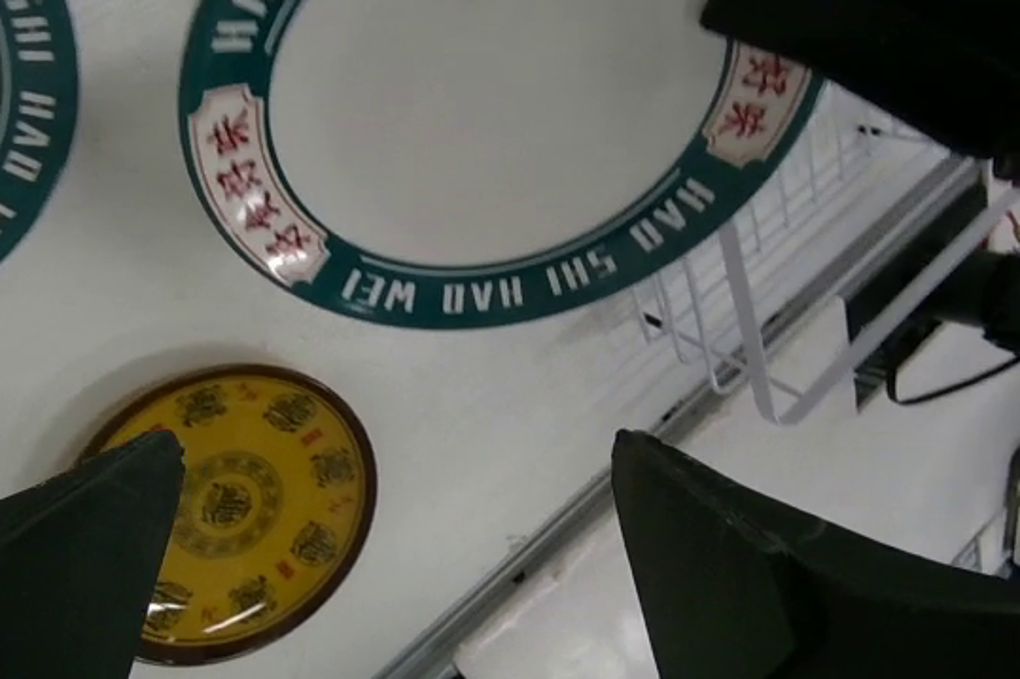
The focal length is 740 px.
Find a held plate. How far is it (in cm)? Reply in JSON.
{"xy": [491, 91], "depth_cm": 21.1}
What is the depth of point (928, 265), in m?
0.622
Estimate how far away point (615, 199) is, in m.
0.244
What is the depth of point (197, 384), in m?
0.316
